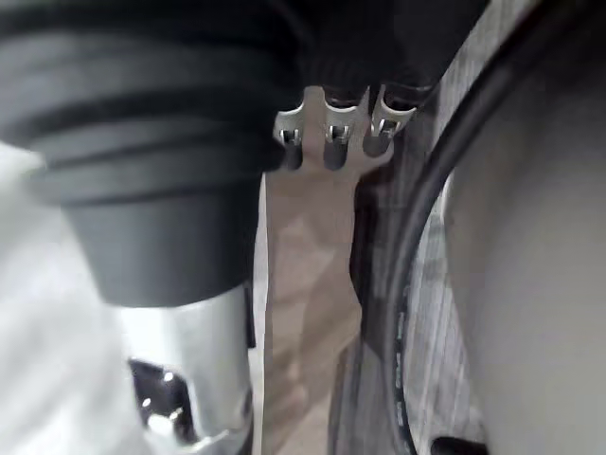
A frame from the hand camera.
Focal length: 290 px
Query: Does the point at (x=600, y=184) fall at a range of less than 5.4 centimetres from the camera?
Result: no
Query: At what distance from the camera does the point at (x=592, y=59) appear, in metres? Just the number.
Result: 0.073
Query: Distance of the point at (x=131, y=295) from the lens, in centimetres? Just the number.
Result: 6.1
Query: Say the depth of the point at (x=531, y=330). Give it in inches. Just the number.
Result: 4.5
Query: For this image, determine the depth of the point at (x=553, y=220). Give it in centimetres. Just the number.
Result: 11.2
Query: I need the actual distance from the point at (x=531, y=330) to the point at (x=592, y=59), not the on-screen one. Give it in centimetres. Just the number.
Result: 9.6
